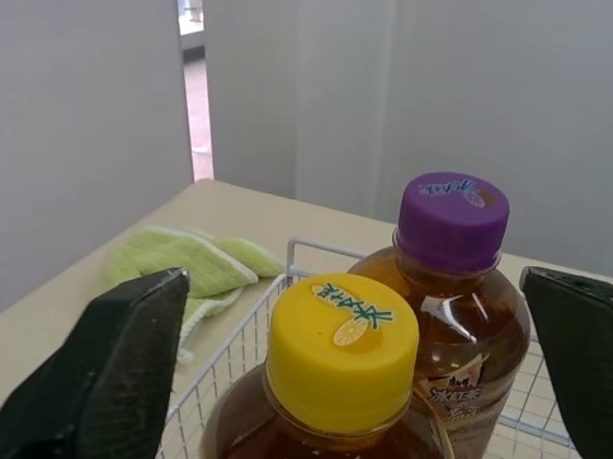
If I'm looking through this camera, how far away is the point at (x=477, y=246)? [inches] That's 5 inches.
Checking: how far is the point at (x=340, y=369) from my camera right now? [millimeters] 85 millimeters.
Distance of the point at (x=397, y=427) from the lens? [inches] I'd estimate 4 inches.
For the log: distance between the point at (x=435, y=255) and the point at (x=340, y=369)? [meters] They're about 0.06 meters apart.
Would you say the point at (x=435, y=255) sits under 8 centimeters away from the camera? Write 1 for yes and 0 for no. 0
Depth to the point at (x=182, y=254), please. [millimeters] Its depth is about 551 millimeters.
